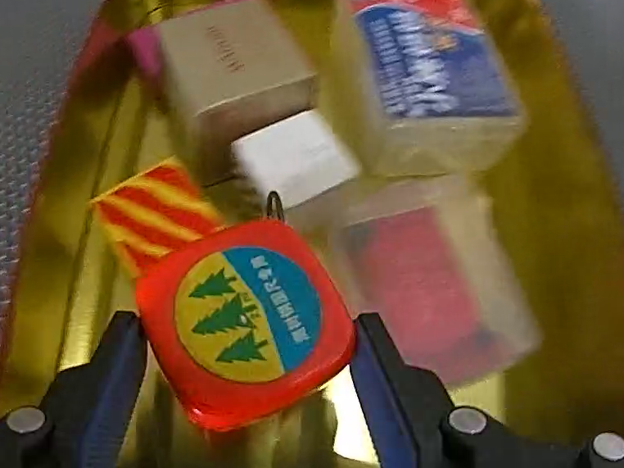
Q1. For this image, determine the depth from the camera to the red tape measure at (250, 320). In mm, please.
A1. Approximately 108 mm

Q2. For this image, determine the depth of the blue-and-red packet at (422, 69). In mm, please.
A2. Approximately 182 mm

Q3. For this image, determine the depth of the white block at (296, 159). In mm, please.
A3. Approximately 164 mm

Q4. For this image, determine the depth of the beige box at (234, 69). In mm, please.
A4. Approximately 166 mm

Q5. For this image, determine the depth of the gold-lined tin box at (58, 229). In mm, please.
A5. Approximately 150 mm

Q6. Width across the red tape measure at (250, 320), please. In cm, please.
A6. Approximately 4.3 cm

